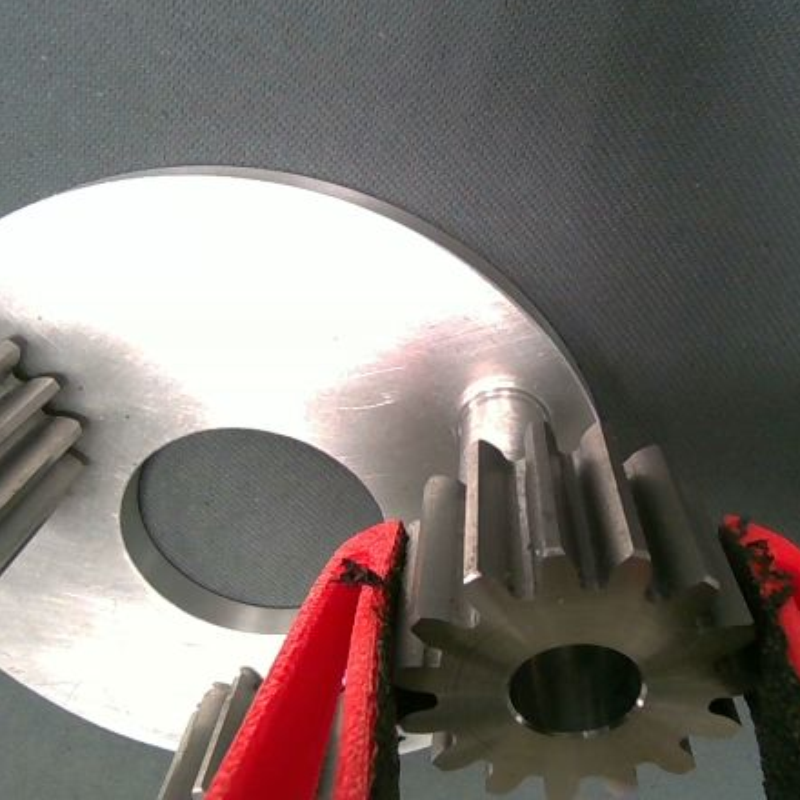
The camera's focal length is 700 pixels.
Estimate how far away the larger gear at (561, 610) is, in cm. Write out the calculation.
Actual size ≈ 3.7 cm
Endpoints: (409, 595), (752, 631)
Size in the image = √((752 − 409)² + (631 − 595)²) = 345 px
Depth = focal length × actual size ÷ size in the image = 700 × 3.7 ÷ 345 = 7.5 cm
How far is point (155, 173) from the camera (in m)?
0.108
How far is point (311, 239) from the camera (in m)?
0.110
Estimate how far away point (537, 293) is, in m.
0.122
